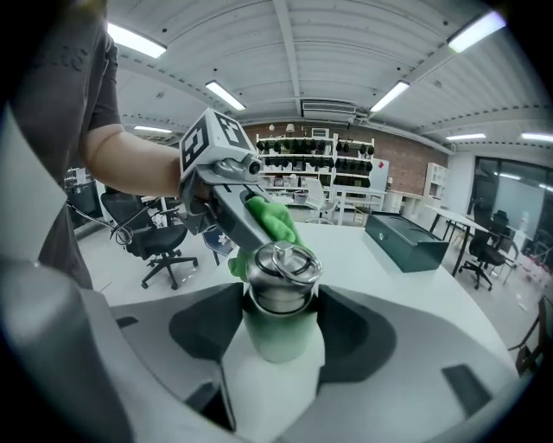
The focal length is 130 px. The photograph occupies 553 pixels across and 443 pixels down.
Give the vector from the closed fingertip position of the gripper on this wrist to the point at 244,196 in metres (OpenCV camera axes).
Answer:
(-0.034, -0.084, 0.046)

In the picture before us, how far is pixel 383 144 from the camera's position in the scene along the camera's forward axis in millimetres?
2924

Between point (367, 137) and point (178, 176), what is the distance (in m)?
4.592

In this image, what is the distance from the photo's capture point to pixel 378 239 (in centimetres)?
35.4

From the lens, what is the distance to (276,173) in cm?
349.3

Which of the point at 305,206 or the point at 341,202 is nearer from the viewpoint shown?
the point at 341,202

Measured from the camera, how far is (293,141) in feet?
9.769

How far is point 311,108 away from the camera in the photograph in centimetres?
251.5

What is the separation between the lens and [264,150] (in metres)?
3.253

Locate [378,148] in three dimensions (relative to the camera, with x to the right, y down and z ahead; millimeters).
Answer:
(2904, -2183, 3009)

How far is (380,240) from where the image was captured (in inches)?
13.54

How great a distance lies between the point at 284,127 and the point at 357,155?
221.3 cm

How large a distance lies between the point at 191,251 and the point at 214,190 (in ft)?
6.328

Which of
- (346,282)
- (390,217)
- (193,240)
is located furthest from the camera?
(193,240)

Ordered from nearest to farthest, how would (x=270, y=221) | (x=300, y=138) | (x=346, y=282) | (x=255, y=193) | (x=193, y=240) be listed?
(x=270, y=221) → (x=255, y=193) → (x=346, y=282) → (x=193, y=240) → (x=300, y=138)

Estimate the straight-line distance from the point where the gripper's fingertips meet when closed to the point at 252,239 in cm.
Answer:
4.5

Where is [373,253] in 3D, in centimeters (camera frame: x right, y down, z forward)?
(26.1, 8.5, 31.2)

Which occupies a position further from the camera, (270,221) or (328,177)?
(328,177)

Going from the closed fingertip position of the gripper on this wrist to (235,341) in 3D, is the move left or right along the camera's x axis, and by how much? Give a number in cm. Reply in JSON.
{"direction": "left", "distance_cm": 5.5}

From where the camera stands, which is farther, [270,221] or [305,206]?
[305,206]

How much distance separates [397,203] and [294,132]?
347.5 cm

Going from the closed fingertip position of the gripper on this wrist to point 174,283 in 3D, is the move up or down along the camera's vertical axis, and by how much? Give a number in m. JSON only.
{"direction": "down", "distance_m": 0.534}

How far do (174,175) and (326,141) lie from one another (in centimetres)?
357.5

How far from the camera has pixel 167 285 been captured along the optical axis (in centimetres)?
100.0

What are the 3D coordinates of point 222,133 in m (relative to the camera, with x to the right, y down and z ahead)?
(-0.064, -0.099, 0.123)

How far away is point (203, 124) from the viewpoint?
0.372 feet

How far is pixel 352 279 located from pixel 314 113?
394.7 centimetres
